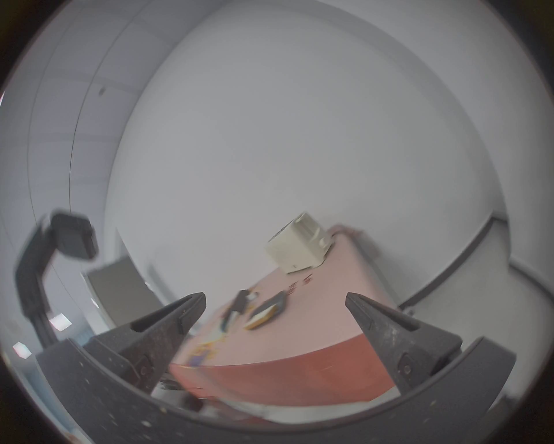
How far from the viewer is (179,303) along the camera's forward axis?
70mm

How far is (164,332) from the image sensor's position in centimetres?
4.8
